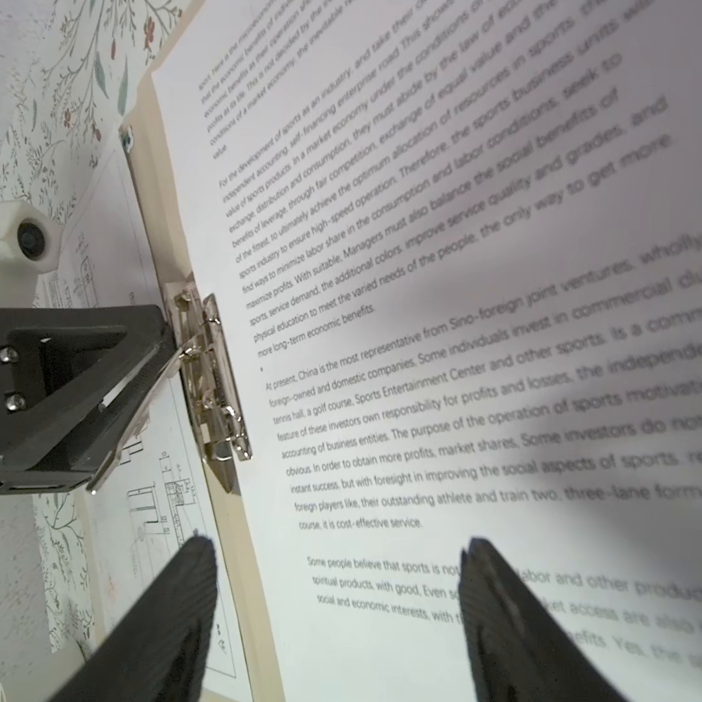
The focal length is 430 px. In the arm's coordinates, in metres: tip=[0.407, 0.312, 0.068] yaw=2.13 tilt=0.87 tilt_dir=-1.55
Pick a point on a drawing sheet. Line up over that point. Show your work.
Drawing sheet: pixel (148, 508)
Going straight down, the gripper lands at: (441, 495)
Offset right in the picture ≈ -0.206 m
Offset up in the picture ≈ -0.073 m
Picture right, in the arm's axes = (cos(yaw), sin(yaw)) = (cos(2.13), sin(2.13)) = (-0.531, 0.848)
Picture up, in the arm's axes = (-sin(yaw), cos(yaw)) = (-0.848, -0.531)
Move = offset right · picture right + offset up · picture up = -0.206 · (-0.531, 0.848) + (-0.073) · (-0.848, -0.531) = (0.171, -0.136) m
Goal = tip + move = (0.407, 0.312) + (0.171, -0.136) = (0.578, 0.176) m
Distance to move = √(0.171² + (-0.136)²) = 0.218 m
Lined up already (within 0.02 m)? 0.218 ≥ 0.02, so no
